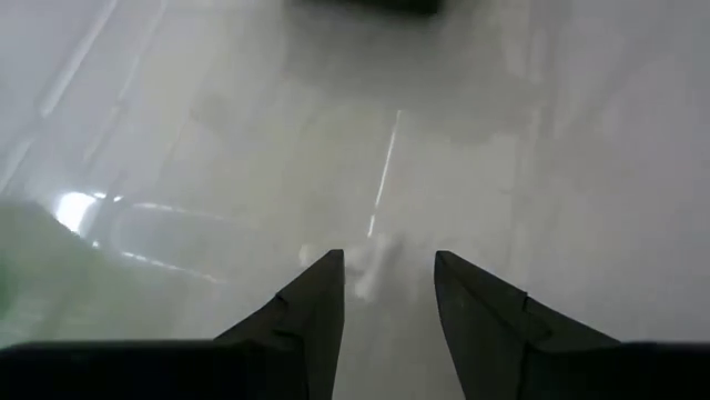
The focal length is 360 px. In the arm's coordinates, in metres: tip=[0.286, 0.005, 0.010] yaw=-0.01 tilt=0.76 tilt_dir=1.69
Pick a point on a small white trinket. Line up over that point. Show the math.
Small white trinket: pixel (372, 265)
Spot straight below the gripper: (393, 276)
Error right in the picture ≈ -0.007 m
Error up in the picture ≈ 0.005 m
Picture right, in the arm's axes = (cos(yaw), sin(yaw)) = (cos(-0.01), sin(-0.01)) = (1.000, -0.010)
Picture up, in the arm's axes = (-sin(yaw), cos(yaw)) = (0.010, 1.000)
Move = error right × picture right + error up × picture up = -0.007 × (1.000, -0.010) + 0.005 × (0.010, 1.000) = (-0.007, 0.005) m
Target = tip + move = (0.286, 0.005) + (-0.007, 0.005) = (0.279, 0.010) m
Distance to move = √((-0.007)² + 0.005²) = 0.009 m
Already lined up (within 0.02 m)? 0.009 < 0.02, so yes
